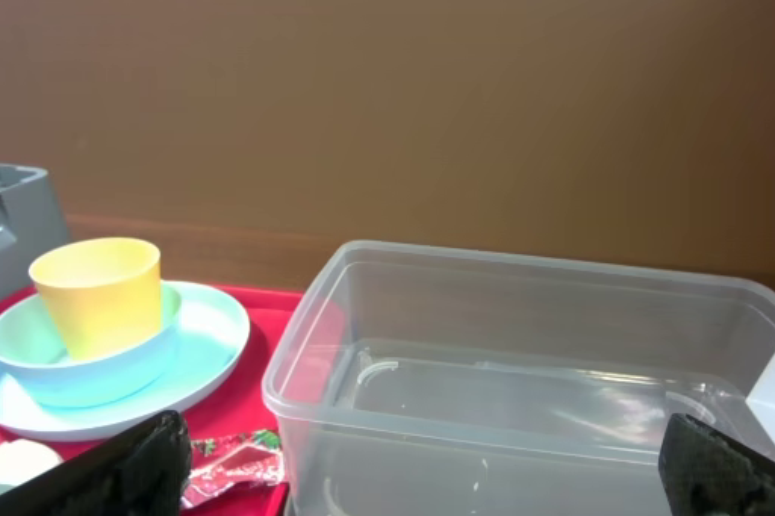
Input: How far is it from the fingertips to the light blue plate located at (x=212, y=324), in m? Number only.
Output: 0.371
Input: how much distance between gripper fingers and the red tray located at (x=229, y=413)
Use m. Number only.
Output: 0.286
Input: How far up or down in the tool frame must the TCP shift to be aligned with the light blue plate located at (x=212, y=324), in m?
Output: 0.156 down
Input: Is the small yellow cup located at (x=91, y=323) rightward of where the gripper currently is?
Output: Nope.
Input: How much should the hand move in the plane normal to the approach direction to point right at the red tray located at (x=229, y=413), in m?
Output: 0.136 to the left / 0.167 down
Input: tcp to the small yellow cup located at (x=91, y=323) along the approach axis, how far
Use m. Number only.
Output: 0.200
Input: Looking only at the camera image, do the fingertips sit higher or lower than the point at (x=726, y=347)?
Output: Lower.
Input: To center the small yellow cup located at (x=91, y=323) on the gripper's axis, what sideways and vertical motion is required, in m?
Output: 0.221 to the left / 0.103 down
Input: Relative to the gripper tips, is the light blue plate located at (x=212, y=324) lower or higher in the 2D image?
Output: Higher.
